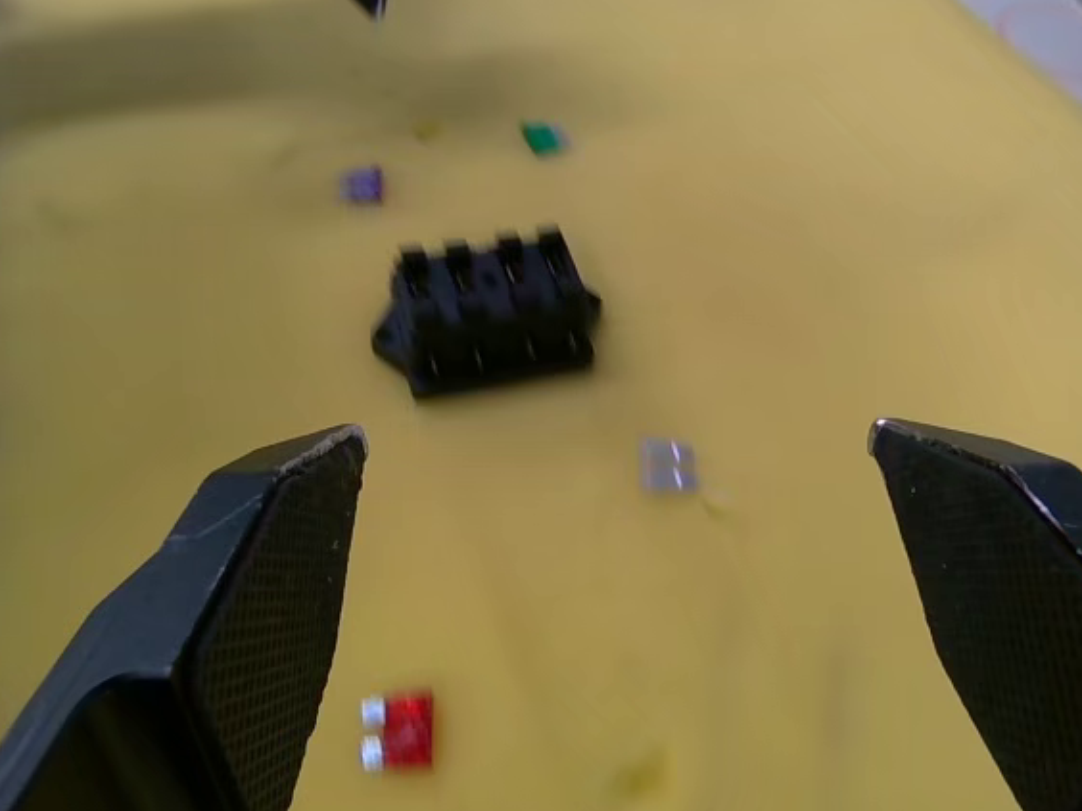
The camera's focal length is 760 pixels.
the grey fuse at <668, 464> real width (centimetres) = 1.6
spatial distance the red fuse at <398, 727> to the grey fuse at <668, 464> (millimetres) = 107
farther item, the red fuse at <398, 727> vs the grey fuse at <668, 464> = grey fuse
